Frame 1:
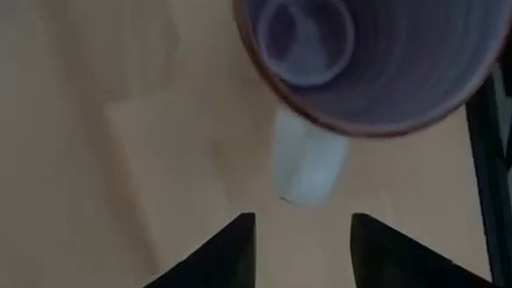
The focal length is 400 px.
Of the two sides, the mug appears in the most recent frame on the right.
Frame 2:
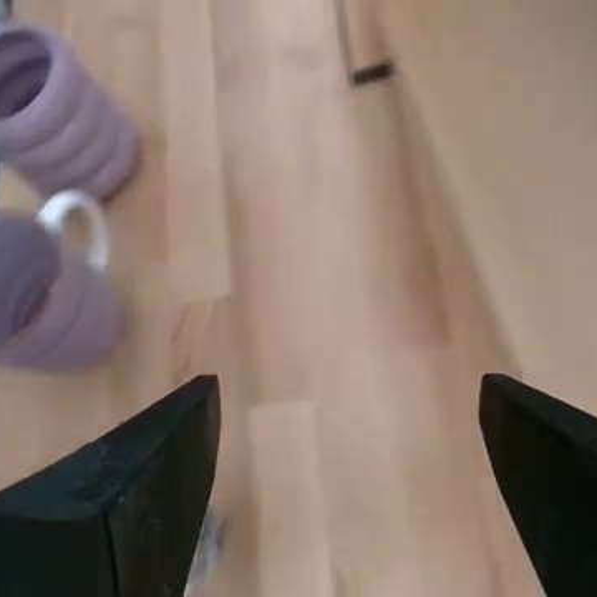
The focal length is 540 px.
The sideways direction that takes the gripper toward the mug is left.
